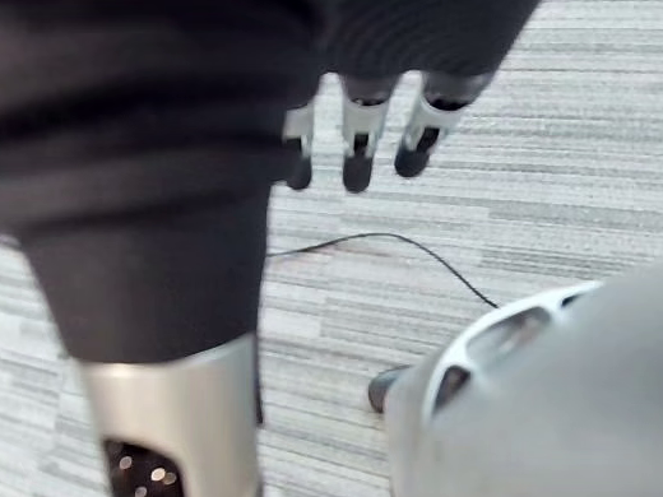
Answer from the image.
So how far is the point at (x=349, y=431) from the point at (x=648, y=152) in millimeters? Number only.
582
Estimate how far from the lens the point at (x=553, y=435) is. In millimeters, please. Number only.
113
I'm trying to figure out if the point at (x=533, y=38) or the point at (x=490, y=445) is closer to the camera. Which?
point at (x=490, y=445)
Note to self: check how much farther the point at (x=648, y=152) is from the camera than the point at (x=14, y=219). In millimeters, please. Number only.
537
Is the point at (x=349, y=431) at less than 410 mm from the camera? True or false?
False
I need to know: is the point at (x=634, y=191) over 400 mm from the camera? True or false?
True
